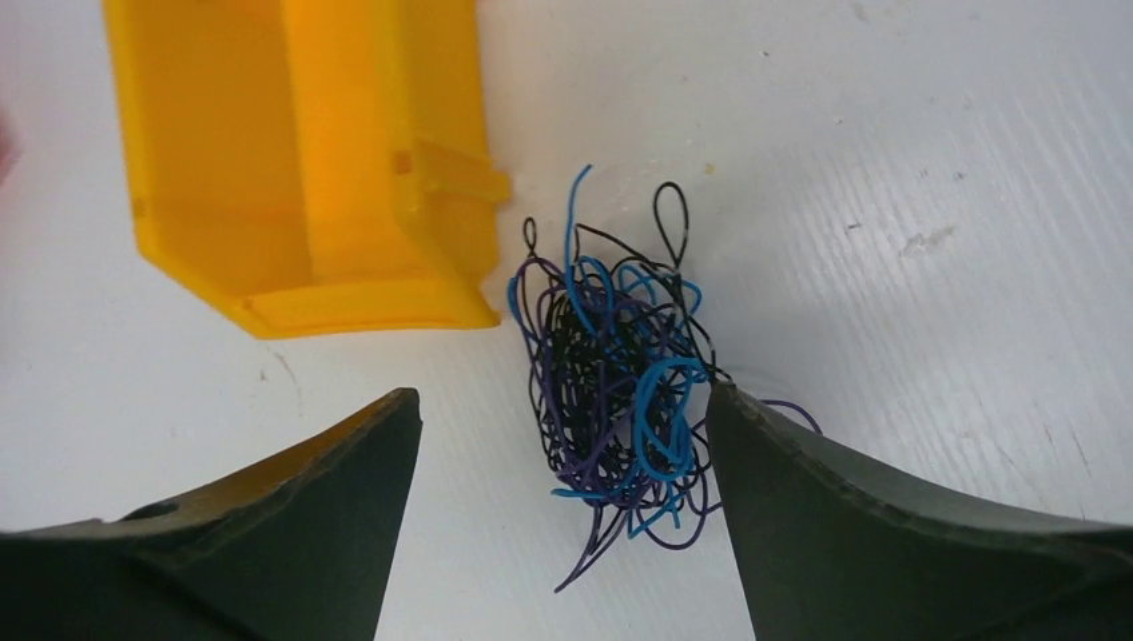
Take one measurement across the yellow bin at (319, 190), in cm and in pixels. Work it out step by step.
True span ≈ 13.3 cm
Edges: (128, 168), (492, 168)
Span in pixels = 492 − 128 = 364 px
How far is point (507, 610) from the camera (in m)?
0.272
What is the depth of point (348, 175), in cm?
27.2
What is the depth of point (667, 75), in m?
0.224
